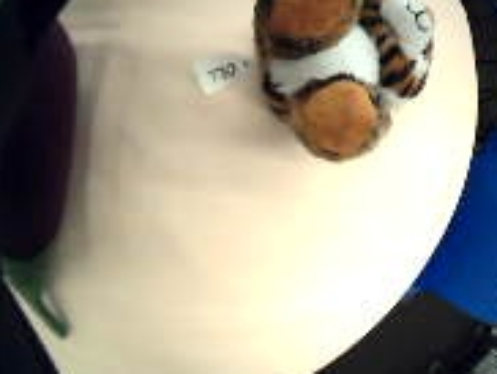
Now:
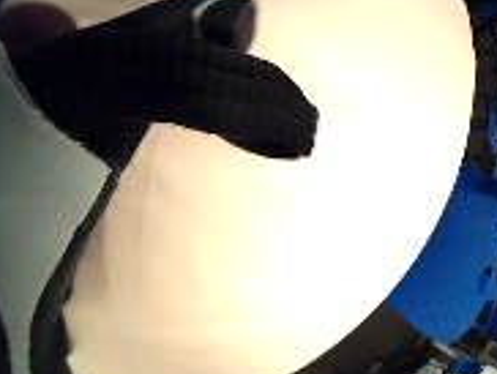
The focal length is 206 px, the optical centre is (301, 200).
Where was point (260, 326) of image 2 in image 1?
[252, 309]
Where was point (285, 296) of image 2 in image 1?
[275, 272]
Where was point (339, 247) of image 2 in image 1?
[334, 211]
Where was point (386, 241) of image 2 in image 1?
[397, 204]
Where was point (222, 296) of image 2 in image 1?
[198, 269]
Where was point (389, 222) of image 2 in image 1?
[394, 181]
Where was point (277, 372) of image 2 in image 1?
[289, 370]
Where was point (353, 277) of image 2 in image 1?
[362, 249]
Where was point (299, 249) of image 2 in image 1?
[279, 214]
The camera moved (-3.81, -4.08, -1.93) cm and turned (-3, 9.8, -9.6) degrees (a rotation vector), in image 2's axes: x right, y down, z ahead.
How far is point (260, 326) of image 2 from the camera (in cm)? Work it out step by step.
Match in image 1: (252, 309)
Lens distortion: too large to triangulate
Depth by eye ≈ 15.3 cm
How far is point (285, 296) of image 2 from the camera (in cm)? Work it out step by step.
Match in image 1: (275, 272)
Lens distortion: too large to triangulate
Depth by eye ≈ 16.1 cm
